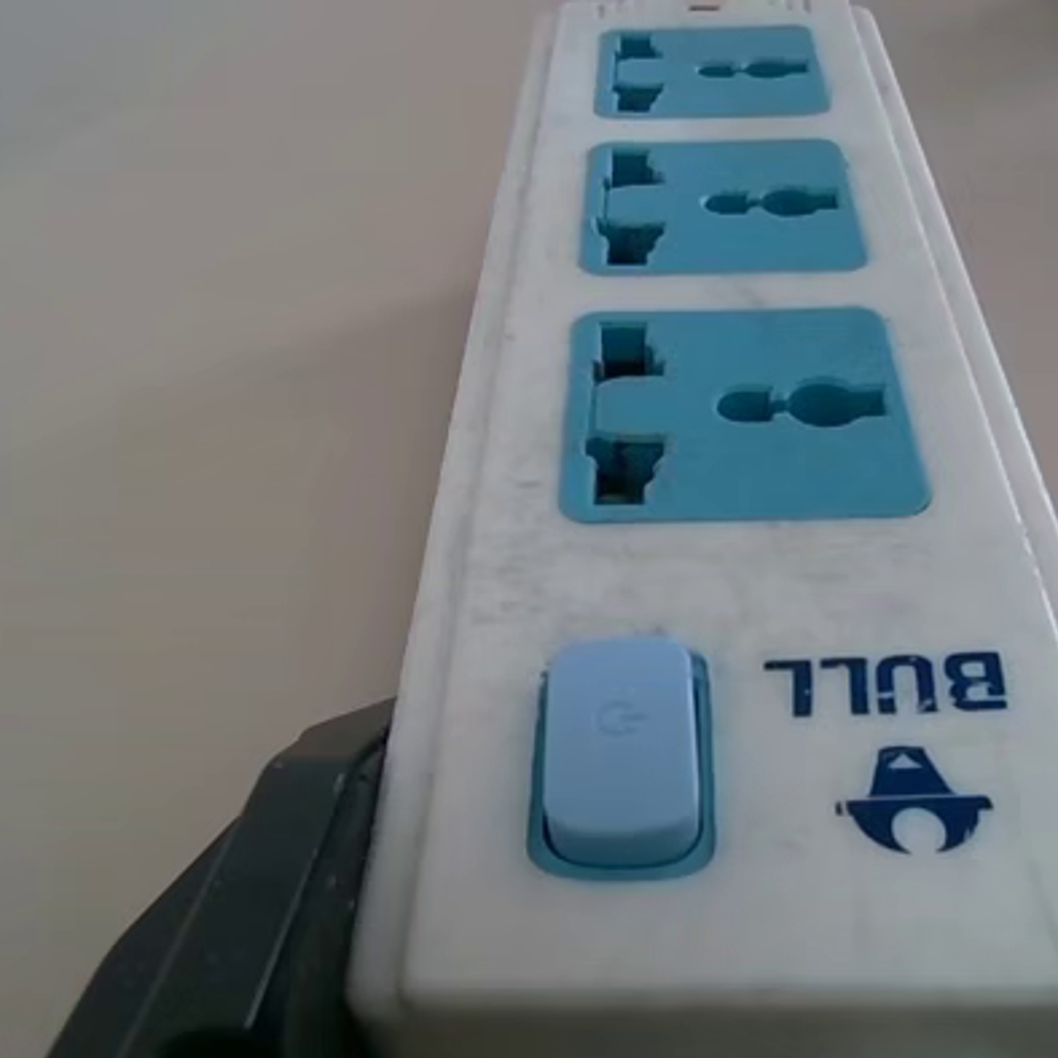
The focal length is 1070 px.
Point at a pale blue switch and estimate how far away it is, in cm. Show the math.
Position in the image: (621, 761)
Edge pixels: (538, 753), (702, 753)
Apparent span = 702 - 538 = 164 px
Real span: about 1.1 cm
Depth = focal length * real span / apparent span = 1070 * 1.1 / 164 = 7.2 cm
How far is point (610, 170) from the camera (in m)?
0.128
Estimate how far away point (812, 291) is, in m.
0.110
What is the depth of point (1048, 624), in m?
0.080
